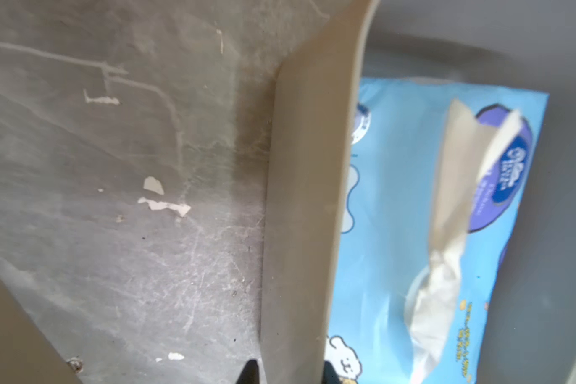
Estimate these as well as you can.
Which way, right or left, is the wrong direction to pan the camera to centre the blue pack?
Answer: left
Would pushing the blue pack toward the gripper mean moving it rightward in the camera's view?
Answer: no
